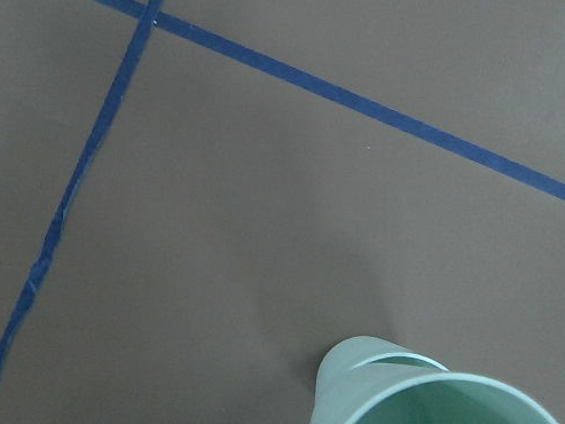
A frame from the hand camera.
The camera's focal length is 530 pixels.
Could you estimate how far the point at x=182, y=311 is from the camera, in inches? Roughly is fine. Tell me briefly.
Looking through the camera, the point at x=182, y=311 is about 13 inches away.
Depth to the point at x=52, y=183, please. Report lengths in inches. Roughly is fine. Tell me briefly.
The distance between the lens and the point at x=52, y=183 is 13 inches.
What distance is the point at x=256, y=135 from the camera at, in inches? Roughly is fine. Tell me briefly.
The estimated depth of the point at x=256, y=135 from the camera is 13 inches.
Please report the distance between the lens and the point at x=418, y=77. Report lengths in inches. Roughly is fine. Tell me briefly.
The distance from the camera to the point at x=418, y=77 is 13 inches.
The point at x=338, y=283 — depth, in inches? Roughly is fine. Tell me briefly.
The depth of the point at x=338, y=283 is 13 inches.
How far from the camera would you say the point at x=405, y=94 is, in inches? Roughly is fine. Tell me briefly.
Relative to the camera, the point at x=405, y=94 sits at a depth of 13 inches.
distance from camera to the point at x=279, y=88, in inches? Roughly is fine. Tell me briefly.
From the viewpoint of this photo, the point at x=279, y=88 is 13 inches away.
